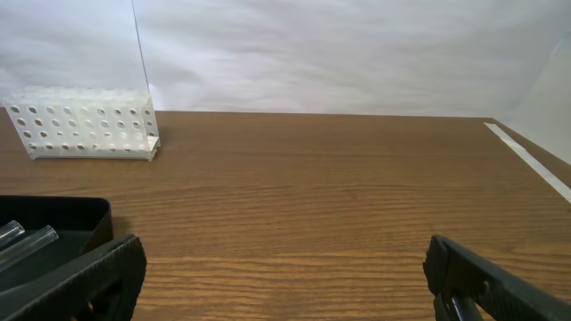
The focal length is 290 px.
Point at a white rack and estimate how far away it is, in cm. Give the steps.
Pixel: (74, 121)
Edge pixels: (80, 157), (81, 89)
Size in the image = √((81 - 80)² + (157 - 89)²) = 68 px
Real size ≈ 10.3 cm
Distance = focal length × real size / size in the image = 290 × 10.3 / 68 = 43.9 cm
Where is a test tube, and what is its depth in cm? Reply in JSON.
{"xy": [45, 236], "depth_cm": 31.2}
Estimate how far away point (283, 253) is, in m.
0.32
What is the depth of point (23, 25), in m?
0.50
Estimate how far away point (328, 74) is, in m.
0.59
